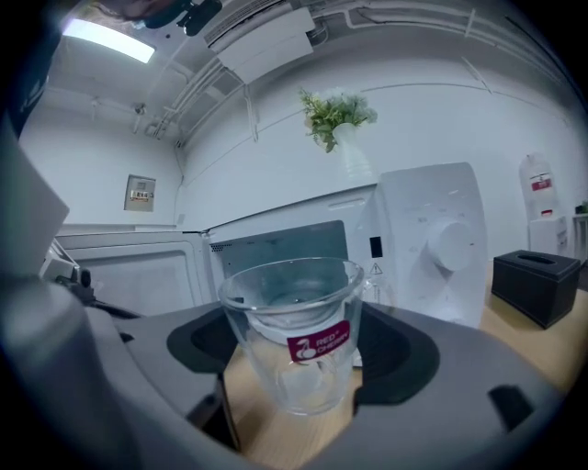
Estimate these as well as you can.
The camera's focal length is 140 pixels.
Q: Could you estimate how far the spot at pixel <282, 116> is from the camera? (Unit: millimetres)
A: 1135 mm.
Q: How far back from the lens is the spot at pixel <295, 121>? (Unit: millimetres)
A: 1073 mm.
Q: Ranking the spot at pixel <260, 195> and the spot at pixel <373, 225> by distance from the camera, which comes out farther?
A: The spot at pixel <260, 195>.
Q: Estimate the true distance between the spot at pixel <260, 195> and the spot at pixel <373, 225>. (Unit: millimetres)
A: 1211 mm.
